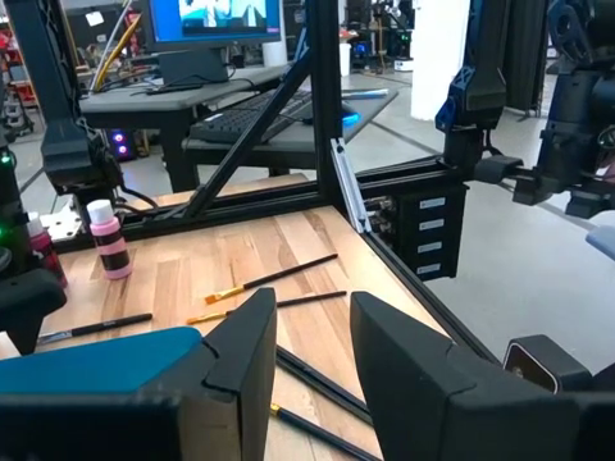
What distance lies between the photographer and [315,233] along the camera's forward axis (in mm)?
592

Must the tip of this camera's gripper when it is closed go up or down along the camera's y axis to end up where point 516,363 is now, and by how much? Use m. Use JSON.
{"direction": "down", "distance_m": 0.074}

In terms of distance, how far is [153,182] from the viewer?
2.920 metres

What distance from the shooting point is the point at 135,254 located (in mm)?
571

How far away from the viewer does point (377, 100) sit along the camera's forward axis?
107.3cm

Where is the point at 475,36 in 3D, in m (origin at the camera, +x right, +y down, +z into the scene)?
(0.244, -0.283, 0.623)

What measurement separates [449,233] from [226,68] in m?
0.692

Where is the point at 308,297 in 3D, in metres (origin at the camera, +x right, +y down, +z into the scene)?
(0.000, 0.073, 0.453)

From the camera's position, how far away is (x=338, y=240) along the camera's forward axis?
0.568 metres

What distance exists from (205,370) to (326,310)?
37.5 cm

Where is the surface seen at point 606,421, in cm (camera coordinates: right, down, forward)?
(2.6, 1.7, 3.7)

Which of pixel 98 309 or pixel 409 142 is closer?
pixel 98 309

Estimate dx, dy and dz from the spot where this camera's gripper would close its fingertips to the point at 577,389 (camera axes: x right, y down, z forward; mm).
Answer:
(166, 80, 160)

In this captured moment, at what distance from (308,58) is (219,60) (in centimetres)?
54.4

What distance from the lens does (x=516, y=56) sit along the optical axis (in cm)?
408.0

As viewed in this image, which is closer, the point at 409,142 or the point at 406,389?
the point at 406,389

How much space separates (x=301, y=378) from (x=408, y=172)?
0.484 meters

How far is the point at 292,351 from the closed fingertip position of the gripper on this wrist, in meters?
0.285

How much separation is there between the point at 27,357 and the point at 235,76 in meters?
0.994

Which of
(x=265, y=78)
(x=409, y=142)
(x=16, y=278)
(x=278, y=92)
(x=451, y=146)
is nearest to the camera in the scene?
(x=16, y=278)

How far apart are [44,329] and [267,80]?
0.910m

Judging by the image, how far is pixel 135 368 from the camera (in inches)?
12.33

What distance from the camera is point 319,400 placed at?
1.079 ft

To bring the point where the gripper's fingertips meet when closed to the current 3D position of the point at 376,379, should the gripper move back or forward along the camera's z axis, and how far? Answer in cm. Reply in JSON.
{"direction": "back", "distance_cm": 2.2}

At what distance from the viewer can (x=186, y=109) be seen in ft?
2.843

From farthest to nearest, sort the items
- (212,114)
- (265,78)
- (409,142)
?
(409,142) → (265,78) → (212,114)

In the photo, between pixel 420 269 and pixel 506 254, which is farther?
pixel 506 254
